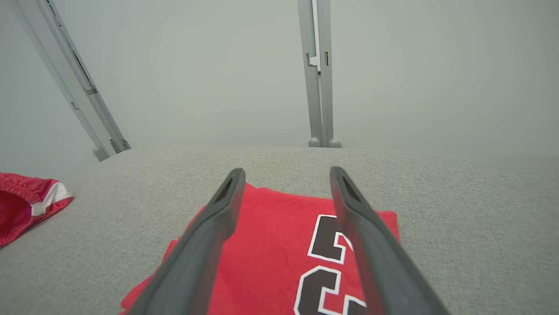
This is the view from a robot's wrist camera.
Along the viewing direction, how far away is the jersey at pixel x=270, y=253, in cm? about 18.7 centimeters
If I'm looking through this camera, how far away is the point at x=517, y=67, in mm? about 456 millimeters
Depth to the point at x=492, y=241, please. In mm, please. about 199 millimeters
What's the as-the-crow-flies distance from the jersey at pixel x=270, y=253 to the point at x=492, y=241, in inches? about 8.4 inches
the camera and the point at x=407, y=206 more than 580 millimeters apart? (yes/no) no
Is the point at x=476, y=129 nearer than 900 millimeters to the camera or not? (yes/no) yes
